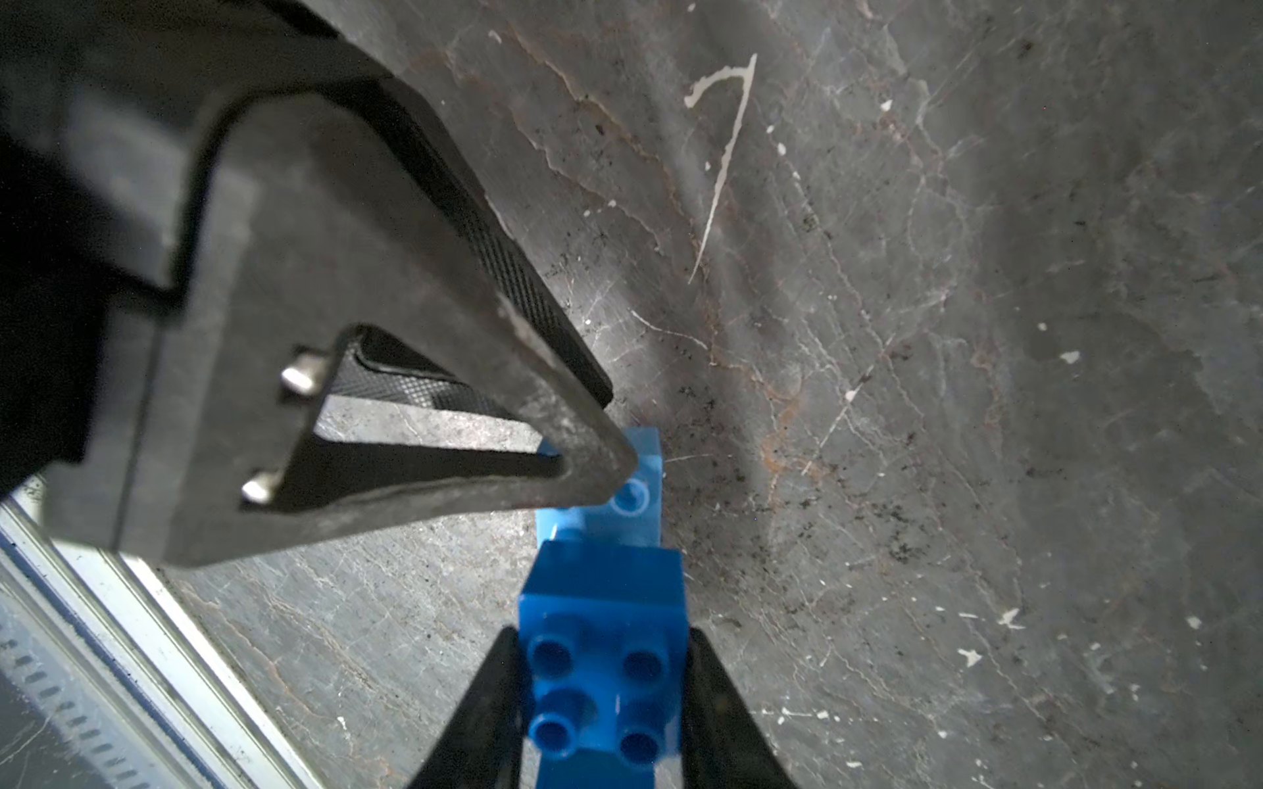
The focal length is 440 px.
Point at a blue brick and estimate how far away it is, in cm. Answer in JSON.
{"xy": [602, 617], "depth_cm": 8.1}
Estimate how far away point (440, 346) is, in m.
0.064
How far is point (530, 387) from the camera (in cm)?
7.5
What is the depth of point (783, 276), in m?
0.163
